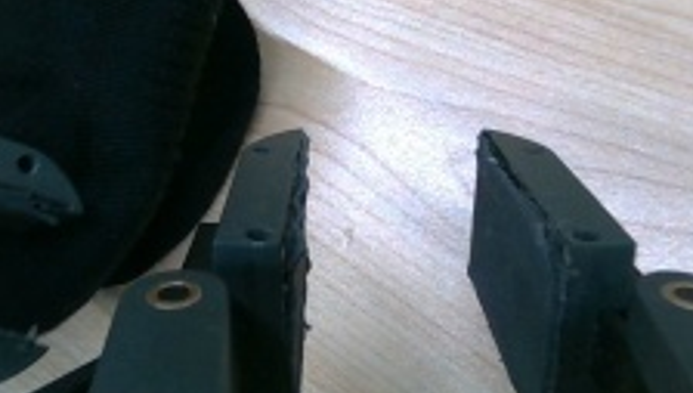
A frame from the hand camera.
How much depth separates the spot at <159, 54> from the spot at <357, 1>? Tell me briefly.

Just about 2.0 centimeters.

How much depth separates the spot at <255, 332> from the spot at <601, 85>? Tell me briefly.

Just about 6.2 centimeters.

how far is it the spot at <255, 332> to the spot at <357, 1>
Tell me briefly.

About 10.3 centimeters apart.

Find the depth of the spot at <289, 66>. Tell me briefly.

Around 15.5 centimeters.

